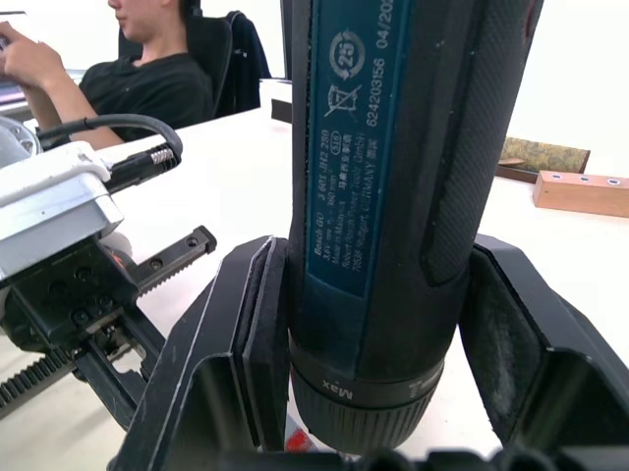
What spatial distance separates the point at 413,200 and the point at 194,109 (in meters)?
0.876

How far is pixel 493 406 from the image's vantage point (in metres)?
0.069

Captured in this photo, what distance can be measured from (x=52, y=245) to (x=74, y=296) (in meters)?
0.040

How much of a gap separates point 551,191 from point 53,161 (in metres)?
0.448

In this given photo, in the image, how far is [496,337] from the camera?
6.8 centimetres

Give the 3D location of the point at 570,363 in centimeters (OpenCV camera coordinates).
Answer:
(3.7, 1.9, 5.6)

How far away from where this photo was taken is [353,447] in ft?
0.284

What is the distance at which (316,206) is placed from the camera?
2.52 inches

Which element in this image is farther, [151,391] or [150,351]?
[150,351]

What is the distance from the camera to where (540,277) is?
0.225 ft

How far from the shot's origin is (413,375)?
7.6cm

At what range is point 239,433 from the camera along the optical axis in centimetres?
6.3

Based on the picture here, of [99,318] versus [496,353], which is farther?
[99,318]

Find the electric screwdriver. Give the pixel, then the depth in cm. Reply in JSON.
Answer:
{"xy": [393, 195], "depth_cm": 5.8}

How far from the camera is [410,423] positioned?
86mm

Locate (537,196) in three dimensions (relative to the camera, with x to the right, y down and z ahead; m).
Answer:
(0.242, -0.041, 0.422)
